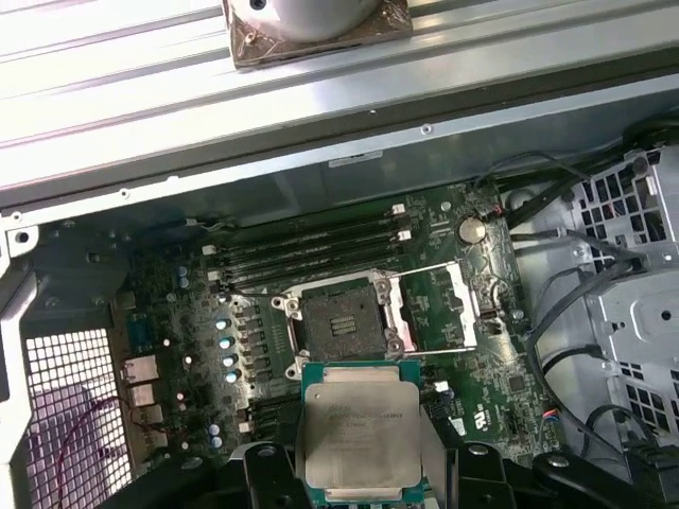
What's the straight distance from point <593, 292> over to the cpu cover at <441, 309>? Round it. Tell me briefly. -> The Euclidean distance from point <593, 292> to the cpu cover at <441, 309> measures 11 cm.
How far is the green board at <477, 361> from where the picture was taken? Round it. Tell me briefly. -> The z-distance from the camera to the green board at <477, 361> is 32 cm.
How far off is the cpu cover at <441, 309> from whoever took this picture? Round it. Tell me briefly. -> The cpu cover at <441, 309> is at a depth of 33 cm.
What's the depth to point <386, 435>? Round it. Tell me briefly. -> Looking through the camera, point <386, 435> is about 16 cm away.
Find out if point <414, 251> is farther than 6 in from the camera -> yes
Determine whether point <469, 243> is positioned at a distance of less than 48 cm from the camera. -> yes
